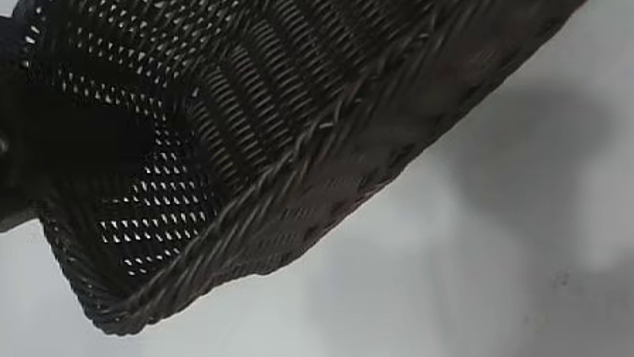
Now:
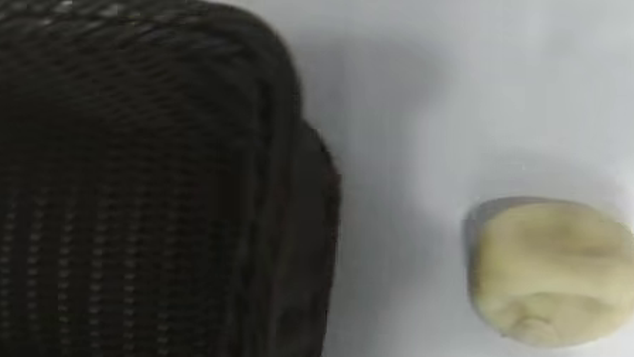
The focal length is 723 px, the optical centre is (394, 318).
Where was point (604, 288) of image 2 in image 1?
out of view
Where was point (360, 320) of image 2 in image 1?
[616, 351]
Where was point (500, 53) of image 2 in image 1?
out of view
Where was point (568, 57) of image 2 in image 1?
out of view
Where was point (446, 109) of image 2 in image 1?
out of view
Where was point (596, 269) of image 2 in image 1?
out of view
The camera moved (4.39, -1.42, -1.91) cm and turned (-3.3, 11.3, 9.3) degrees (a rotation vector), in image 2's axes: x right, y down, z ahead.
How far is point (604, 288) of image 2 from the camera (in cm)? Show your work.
In image 1: out of view, so can't triangulate
Estimated depth: about 24.3 cm
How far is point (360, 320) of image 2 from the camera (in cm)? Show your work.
In image 1: (616, 351)
Lens distortion: small
Corrected for the turn = (616, 351) rotated by (3.3, -11.3, -9.3) degrees = (467, 285)
Disparity in x = 467 - 360 = 107 px
Pixels from centre = 467 - 394 = 73 px
Depth = (focal length * move right - pixels from centre * move ahead) / disparity = (723 * 4.39 - 73 * (-1.91)) / 107 = (3173.97 - (-139.43)) / 107 = 3313.4 / 107 = 31.0 cm
